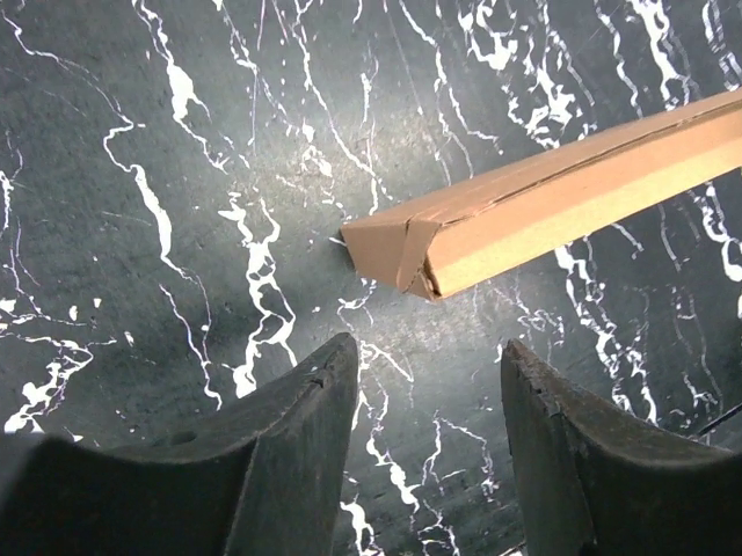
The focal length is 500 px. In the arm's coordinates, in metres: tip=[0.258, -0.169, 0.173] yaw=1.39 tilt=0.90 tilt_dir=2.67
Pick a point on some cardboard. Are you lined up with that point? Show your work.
Cardboard: pixel (431, 246)
Spot straight below the gripper: (337, 303)
Offset right in the picture ≈ 0.010 m
Offset up in the picture ≈ 0.029 m
Picture right, in the arm's axes = (cos(yaw), sin(yaw)) = (cos(1.39), sin(1.39)) = (0.180, 0.984)
Picture up, in the arm's axes = (-sin(yaw), cos(yaw)) = (-0.984, 0.180)
Move = offset right · picture right + offset up · picture up = 0.010 · (0.180, 0.984) + 0.029 · (-0.984, 0.180) = (-0.027, 0.015) m
Goal = tip + move = (0.258, -0.169) + (-0.027, 0.015) = (0.231, -0.154) m
Length of the move = √((-0.027)² + 0.015²) = 0.031 m
Lined up (within 0.02 m)? 0.031 ≥ 0.02, so no
